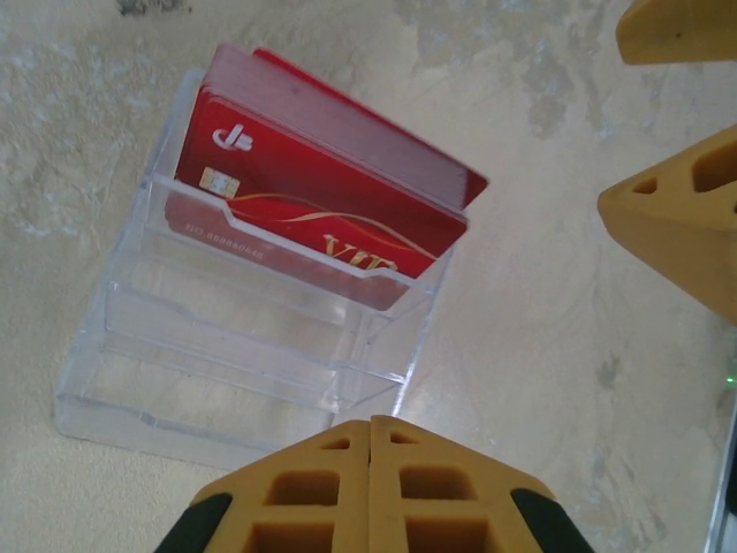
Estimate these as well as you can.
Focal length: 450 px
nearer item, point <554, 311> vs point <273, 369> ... point <273, 369>
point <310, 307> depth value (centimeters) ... 20.1
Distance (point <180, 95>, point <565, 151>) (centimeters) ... 22.7
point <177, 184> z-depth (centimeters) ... 13.4
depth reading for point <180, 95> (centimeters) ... 18.2
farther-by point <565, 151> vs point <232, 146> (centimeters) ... 15.8
